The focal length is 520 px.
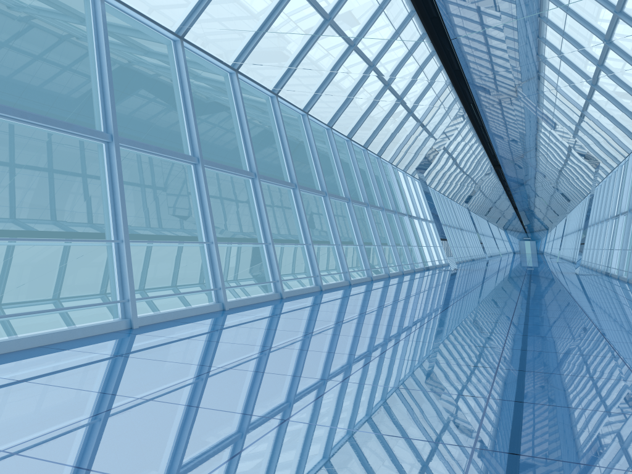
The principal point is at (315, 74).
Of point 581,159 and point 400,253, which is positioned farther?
point 400,253

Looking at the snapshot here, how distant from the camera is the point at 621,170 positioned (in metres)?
20.7

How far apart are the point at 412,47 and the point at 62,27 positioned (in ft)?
179

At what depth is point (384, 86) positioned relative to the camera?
9.99m

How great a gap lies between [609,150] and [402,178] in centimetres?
855

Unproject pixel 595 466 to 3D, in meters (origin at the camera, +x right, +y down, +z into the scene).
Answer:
(1.27, 1.78, 2.37)

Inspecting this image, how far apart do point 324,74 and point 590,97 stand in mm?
5804

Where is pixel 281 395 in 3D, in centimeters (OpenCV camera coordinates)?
(-22, 209, 339)

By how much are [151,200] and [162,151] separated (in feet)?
127

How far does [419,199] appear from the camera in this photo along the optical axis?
913 inches

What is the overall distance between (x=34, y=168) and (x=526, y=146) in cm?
4865

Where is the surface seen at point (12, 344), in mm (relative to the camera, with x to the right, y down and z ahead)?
(-2666, 2372, 4592)

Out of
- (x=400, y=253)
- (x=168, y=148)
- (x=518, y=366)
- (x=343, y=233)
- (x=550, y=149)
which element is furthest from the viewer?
(x=168, y=148)

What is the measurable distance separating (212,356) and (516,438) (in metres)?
2.72

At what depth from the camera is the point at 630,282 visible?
611 inches

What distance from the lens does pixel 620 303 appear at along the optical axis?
959cm

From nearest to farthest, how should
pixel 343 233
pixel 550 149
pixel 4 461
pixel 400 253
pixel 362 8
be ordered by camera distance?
pixel 4 461 → pixel 362 8 → pixel 550 149 → pixel 343 233 → pixel 400 253

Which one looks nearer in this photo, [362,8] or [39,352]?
[39,352]

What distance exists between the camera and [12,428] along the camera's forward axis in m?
2.71

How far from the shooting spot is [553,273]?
827 inches

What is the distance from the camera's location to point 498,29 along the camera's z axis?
6.91 m

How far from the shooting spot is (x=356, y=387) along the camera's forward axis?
11.9ft

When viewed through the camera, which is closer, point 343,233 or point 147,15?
point 147,15
